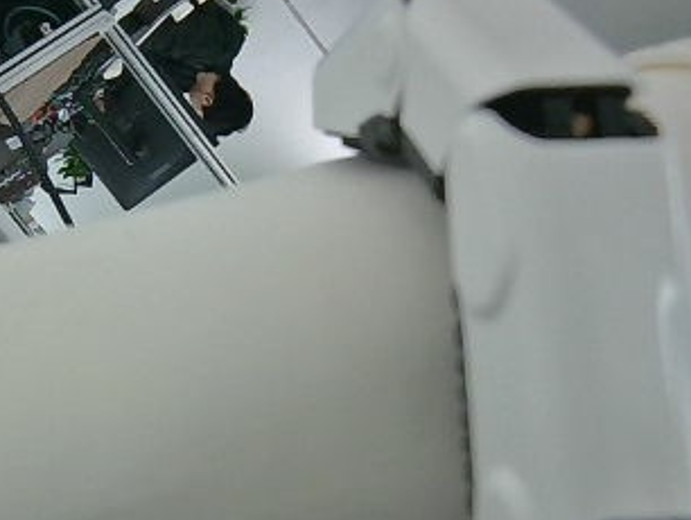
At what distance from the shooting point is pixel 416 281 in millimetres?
110

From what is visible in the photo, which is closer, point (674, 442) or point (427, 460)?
point (674, 442)

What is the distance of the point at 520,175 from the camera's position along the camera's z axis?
0.088 metres

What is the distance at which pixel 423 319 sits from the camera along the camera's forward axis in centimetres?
10.8

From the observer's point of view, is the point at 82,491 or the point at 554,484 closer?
the point at 554,484

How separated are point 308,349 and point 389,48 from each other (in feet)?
0.107

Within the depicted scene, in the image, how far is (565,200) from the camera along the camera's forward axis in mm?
87

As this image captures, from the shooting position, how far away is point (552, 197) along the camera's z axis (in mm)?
87

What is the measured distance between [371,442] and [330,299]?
1.5 cm

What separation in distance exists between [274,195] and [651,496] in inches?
2.16

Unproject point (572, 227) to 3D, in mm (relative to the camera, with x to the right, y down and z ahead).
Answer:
(18, -3, 86)

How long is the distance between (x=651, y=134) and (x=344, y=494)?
0.145 ft

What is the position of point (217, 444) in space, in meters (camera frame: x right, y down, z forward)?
(-0.013, 0.019, 0.104)

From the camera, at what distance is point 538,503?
0.271 ft

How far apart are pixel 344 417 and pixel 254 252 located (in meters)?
0.021

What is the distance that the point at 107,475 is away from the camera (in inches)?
4.08

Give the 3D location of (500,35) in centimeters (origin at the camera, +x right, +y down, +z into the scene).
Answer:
(1.4, -2.0, 10.0)

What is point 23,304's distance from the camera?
0.114 meters

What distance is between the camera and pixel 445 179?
0.328 feet

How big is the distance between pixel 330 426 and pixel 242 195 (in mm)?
30
